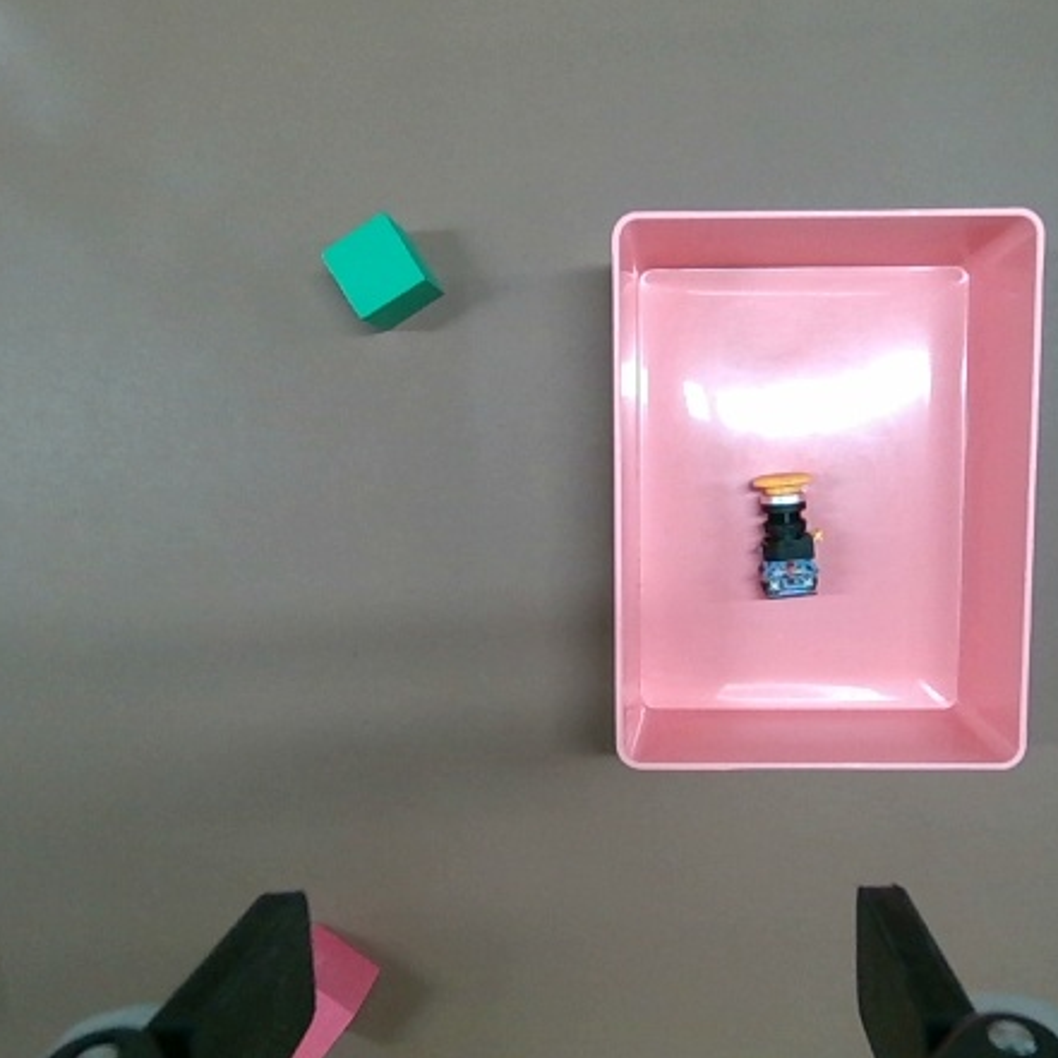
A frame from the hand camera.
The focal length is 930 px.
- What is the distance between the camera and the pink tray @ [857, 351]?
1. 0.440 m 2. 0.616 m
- 2.
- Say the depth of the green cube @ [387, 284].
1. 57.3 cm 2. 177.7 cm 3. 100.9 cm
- 1.
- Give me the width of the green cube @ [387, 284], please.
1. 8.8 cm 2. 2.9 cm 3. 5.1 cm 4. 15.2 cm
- 3.
